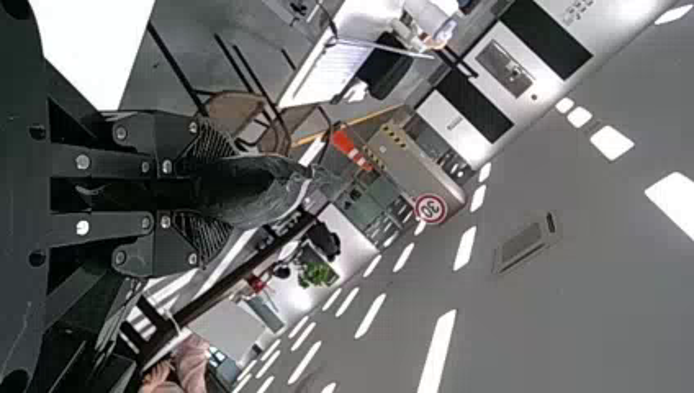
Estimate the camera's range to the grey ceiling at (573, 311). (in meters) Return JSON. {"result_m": 2.438}
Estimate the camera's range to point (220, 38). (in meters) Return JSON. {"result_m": 1.874}
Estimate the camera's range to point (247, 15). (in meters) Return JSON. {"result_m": 1.912}
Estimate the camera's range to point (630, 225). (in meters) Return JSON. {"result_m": 2.694}
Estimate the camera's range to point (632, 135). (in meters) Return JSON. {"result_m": 3.876}
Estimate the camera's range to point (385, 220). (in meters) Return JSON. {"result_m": 8.298}
